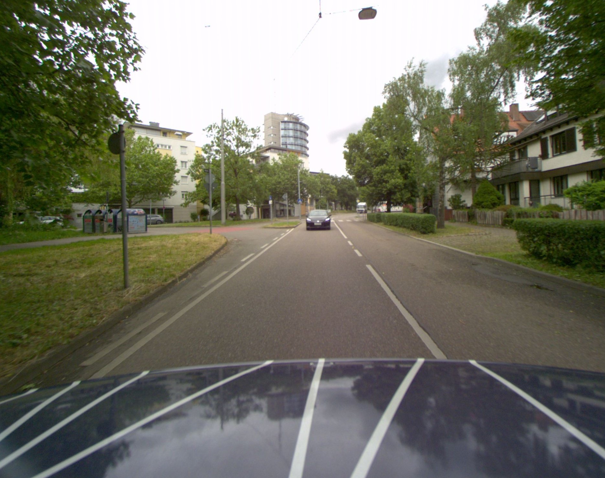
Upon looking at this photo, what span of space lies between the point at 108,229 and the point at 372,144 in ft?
73.3

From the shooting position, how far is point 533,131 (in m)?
21.0

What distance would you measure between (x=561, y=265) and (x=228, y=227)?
87.9 ft

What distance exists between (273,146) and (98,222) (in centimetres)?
5028

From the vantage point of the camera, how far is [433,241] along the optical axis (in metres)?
13.6

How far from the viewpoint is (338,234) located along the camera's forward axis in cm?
1869

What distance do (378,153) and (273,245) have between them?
18.2m

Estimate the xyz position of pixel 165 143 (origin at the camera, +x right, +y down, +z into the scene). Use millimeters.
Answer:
(-23423, -16684, 51192)

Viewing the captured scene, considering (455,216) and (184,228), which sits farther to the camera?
(184,228)

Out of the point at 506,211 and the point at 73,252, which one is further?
the point at 506,211

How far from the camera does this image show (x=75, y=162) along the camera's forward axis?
6355 millimetres

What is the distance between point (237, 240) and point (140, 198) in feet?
132

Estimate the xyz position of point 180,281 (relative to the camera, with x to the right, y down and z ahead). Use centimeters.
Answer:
(-279, 97, 715)

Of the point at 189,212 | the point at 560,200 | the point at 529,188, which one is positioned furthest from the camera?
the point at 189,212

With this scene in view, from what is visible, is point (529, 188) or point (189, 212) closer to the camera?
point (529, 188)

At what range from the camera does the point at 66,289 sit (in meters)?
6.49

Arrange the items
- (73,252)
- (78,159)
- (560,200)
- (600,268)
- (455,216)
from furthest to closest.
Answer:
(455,216) > (560,200) > (73,252) > (78,159) > (600,268)

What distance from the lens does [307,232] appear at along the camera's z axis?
20889 mm

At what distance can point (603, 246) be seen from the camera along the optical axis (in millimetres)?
4970

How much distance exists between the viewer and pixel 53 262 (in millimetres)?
9509

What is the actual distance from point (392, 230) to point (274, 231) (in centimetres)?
854

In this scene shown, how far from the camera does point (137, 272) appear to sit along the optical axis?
768 cm

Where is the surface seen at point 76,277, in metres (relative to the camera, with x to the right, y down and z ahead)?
(-5.36, 0.87, 7.51)
